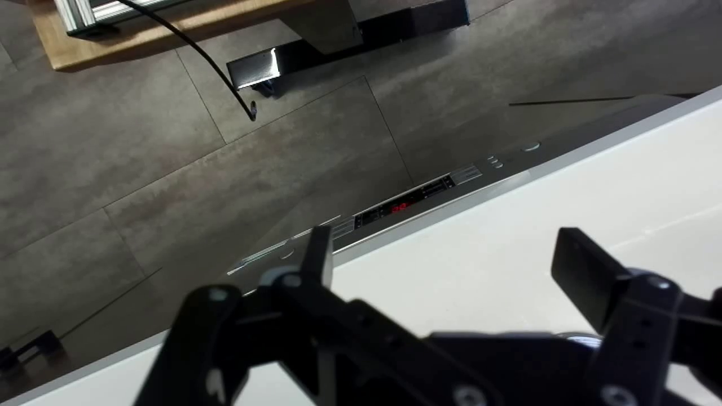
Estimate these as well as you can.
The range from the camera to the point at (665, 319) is 9.3 centimetres.
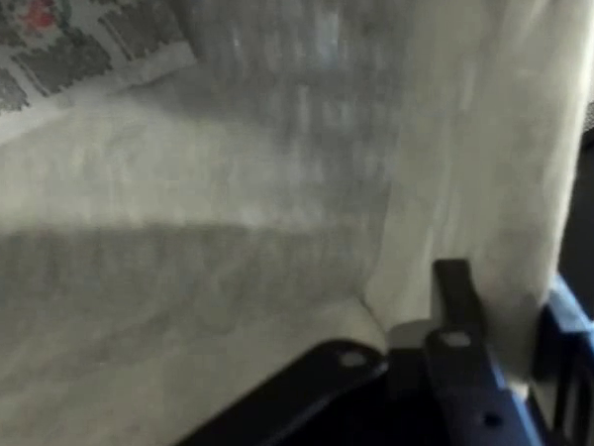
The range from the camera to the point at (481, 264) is 14.6 centimetres.
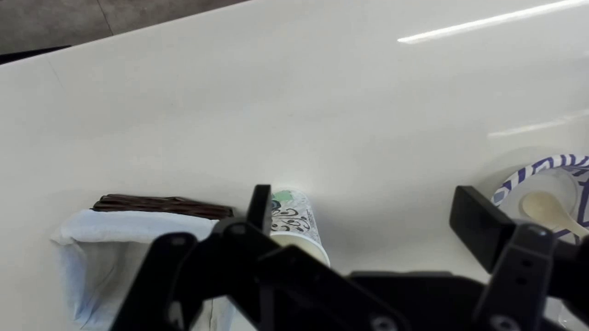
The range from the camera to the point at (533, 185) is 39.7 centimetres.
